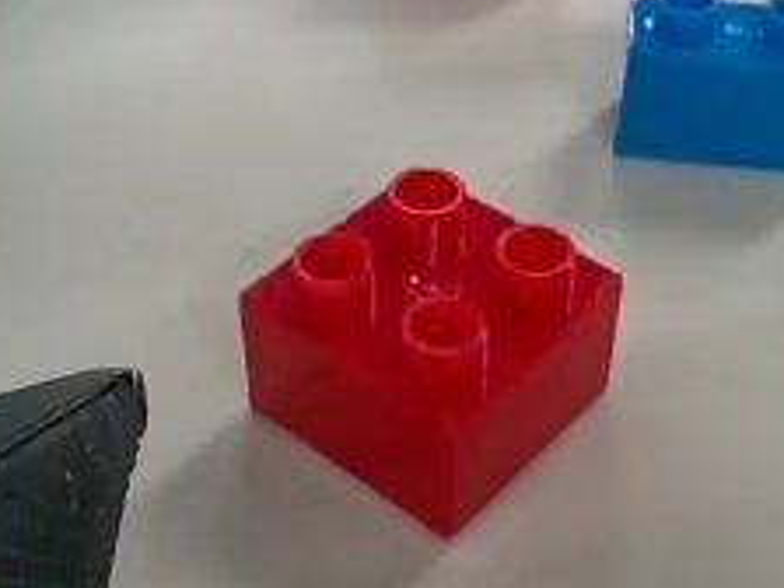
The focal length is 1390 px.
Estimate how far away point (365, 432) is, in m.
0.155
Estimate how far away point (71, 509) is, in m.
0.087
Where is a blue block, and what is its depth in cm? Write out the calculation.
Pixel: (729, 82)
Edges: (727, 162), (742, 5)
Size in the image = √((742 - 727)² + (162 - 5)²) = 158 px
True size ≈ 2.3 cm
Depth = focal length × true size / size in the image = 1390 × 2.3 / 158 = 20.2 cm
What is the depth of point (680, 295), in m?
0.187
